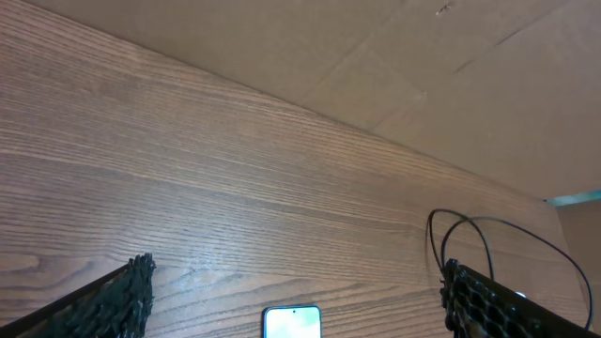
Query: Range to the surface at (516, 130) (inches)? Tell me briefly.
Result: About 21.0 in.
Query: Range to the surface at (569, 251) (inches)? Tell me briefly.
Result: About 32.7 in.
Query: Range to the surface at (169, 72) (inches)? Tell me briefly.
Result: About 15.1 in.
